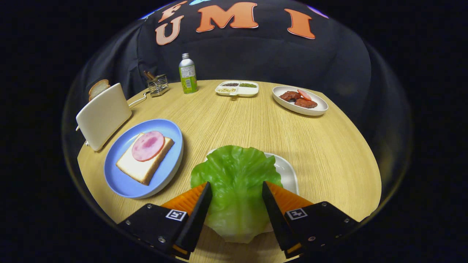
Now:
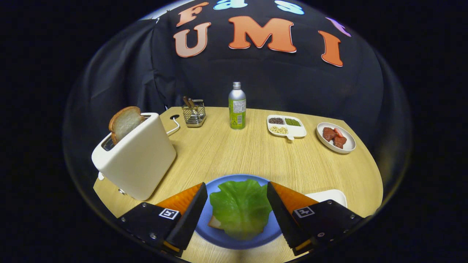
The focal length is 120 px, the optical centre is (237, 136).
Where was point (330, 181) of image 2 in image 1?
[273, 139]
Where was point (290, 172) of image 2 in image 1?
[215, 123]
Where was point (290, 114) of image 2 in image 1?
[252, 81]
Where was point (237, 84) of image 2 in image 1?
[186, 54]
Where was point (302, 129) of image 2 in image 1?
[255, 90]
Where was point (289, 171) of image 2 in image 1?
[214, 122]
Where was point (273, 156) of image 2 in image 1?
[206, 110]
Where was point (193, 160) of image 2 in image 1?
[140, 118]
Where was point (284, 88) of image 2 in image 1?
[248, 59]
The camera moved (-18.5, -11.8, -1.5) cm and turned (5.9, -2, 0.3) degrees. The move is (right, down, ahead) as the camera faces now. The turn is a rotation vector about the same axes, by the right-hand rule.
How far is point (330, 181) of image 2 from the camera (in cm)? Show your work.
Same point in image 1: (273, 139)
Lens distortion: too large to triangulate
Estimated depth ≈ 24.0 cm
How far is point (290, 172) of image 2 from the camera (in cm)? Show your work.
Same point in image 1: (215, 123)
Lens distortion: too large to triangulate
Estimated depth ≈ 29.0 cm
